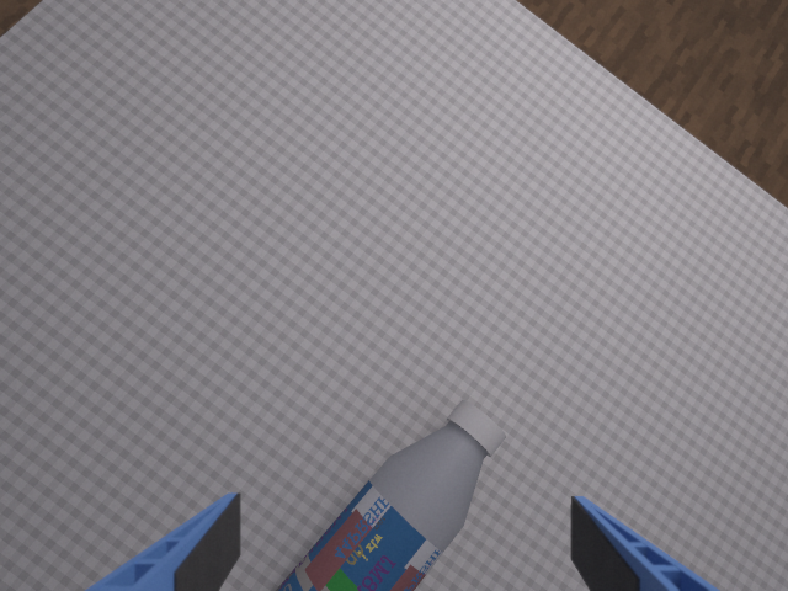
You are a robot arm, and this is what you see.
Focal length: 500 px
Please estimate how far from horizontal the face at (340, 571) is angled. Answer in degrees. 31
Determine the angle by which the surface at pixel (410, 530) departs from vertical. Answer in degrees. 87
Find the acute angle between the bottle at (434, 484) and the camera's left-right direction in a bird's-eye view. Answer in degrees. 48
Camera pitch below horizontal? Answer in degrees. 77
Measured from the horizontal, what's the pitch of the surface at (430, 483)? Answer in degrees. 27
